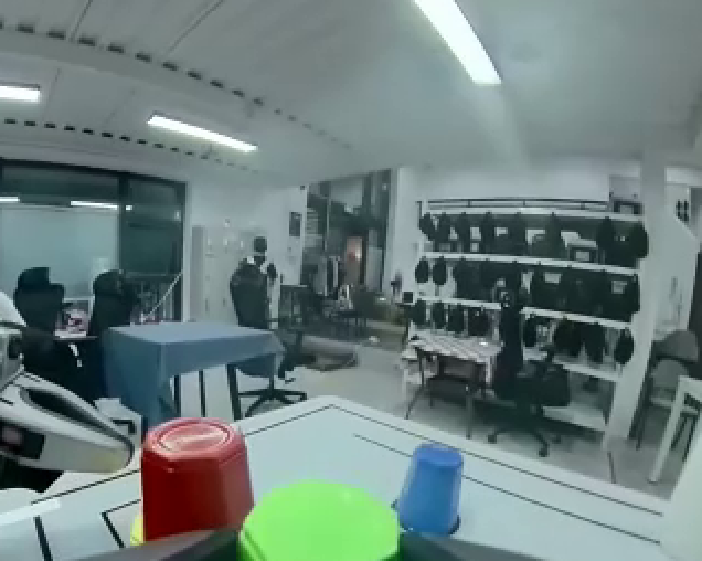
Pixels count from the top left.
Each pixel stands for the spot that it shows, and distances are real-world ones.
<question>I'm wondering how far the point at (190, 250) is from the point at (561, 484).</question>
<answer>They're about 537.0 centimetres apart.</answer>
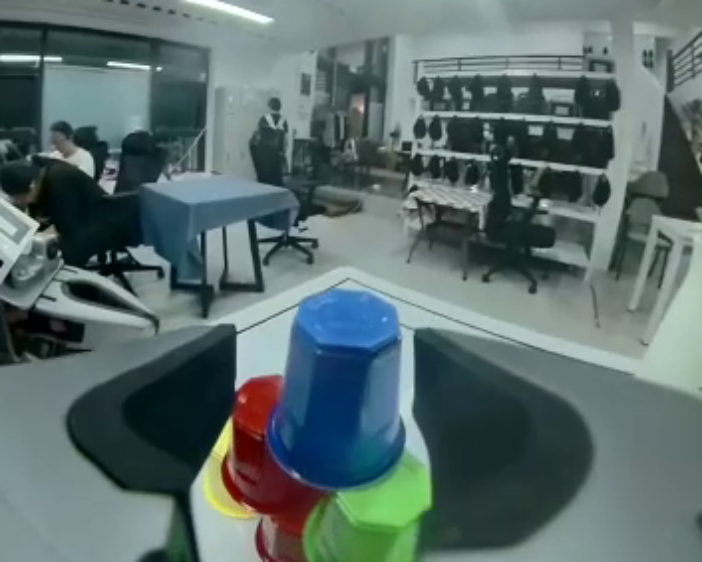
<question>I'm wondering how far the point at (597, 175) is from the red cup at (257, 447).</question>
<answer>They're about 325.1 centimetres apart.</answer>
